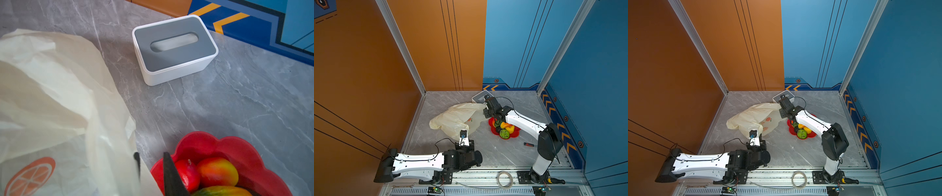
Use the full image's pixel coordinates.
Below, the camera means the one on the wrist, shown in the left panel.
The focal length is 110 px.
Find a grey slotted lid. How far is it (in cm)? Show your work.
Location: (175, 49)
Edges: (140, 51), (207, 32)
Apparent size = sqrt((207 - 140)**2 + (51 - 32)**2) = 70 px
Physical size ~ 17.0 cm
Depth = focal length * physical size / apparent size = 110 * 17.0 / 70 = 26.7 cm
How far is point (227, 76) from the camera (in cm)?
30.4
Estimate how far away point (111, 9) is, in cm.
35.7
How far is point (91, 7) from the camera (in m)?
0.353
